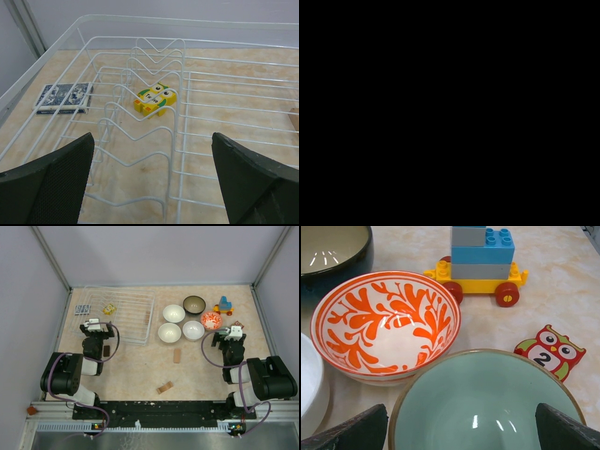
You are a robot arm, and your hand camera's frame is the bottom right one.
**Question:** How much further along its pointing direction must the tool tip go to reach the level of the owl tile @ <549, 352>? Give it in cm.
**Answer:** 9.7 centimetres

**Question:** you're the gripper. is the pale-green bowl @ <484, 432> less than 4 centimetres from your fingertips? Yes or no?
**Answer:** no

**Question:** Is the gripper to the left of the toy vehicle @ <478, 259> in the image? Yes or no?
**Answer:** yes

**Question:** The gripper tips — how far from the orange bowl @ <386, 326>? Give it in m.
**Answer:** 0.145 metres

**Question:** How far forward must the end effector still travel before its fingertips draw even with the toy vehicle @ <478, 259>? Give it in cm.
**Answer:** 18.4 centimetres

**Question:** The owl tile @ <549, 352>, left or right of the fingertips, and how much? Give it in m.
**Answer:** right 0.082 metres

